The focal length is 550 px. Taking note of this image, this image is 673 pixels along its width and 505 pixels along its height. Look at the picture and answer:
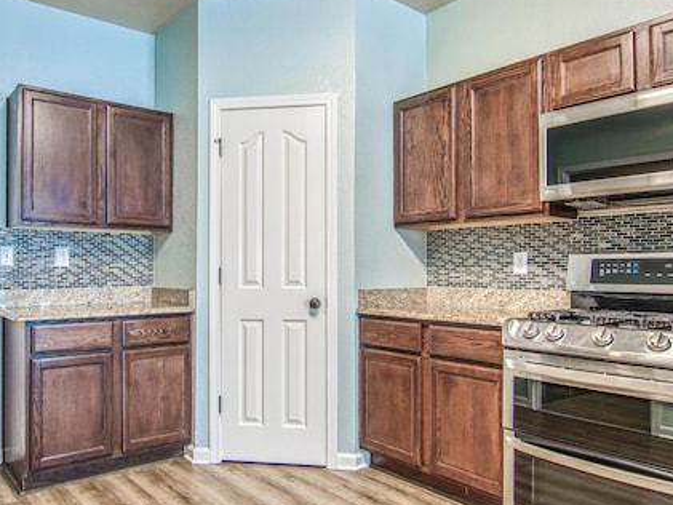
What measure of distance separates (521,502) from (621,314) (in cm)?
90

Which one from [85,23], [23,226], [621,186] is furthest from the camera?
[85,23]

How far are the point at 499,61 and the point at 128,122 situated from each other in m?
2.22

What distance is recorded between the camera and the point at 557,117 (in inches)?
105

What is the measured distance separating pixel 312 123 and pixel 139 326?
1529 millimetres

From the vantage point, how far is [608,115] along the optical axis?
2512mm

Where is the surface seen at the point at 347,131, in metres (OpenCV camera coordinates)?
(0.05, -0.69, 3.21)

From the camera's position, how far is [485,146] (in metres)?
2.98

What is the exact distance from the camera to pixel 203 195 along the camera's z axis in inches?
128

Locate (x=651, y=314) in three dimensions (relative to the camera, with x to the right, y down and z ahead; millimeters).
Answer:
(1313, 263, 2499)

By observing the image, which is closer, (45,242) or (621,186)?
(621,186)

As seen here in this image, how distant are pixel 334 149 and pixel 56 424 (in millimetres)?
2120

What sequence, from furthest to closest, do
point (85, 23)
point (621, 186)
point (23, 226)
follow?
point (85, 23) > point (23, 226) > point (621, 186)

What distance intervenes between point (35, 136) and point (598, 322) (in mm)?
2918

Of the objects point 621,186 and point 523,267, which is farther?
point 523,267

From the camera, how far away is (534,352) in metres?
2.34

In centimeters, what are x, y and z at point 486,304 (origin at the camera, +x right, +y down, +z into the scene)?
(85, 30, 331)

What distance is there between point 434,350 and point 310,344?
0.71m

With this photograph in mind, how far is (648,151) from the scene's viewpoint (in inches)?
94.7

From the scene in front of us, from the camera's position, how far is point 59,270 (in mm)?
3249

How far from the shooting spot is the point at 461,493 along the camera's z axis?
8.93ft

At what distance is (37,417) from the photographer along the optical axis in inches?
103

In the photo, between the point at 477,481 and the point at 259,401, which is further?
the point at 259,401
